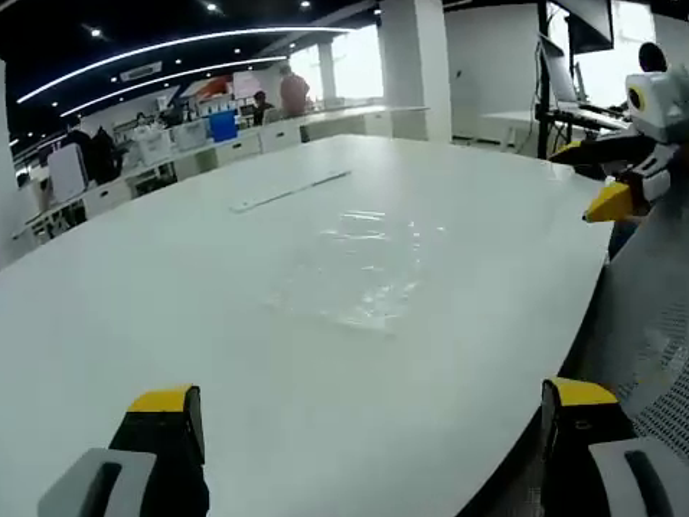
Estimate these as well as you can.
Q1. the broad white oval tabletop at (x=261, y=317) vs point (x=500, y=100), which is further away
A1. Point (x=500, y=100) is further away.

